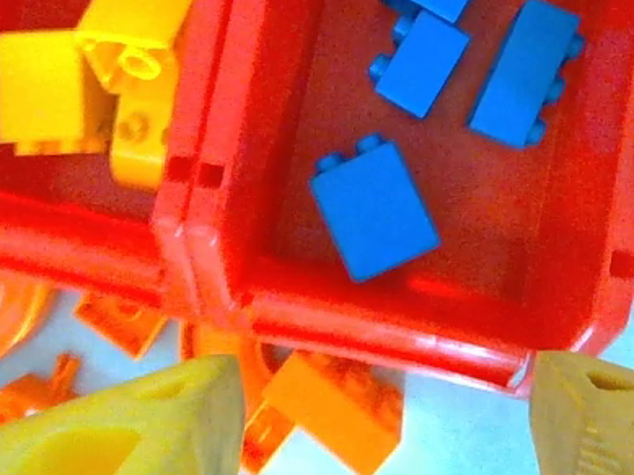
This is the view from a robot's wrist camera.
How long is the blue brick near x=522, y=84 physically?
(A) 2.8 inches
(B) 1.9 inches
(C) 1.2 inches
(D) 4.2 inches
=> B
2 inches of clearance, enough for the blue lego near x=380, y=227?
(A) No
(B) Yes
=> B
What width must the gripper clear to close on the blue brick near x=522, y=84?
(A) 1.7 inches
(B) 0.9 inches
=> B
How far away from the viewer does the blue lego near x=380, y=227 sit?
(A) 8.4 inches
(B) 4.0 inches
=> A
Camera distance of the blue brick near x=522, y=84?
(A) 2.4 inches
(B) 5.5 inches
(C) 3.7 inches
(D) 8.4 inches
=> D
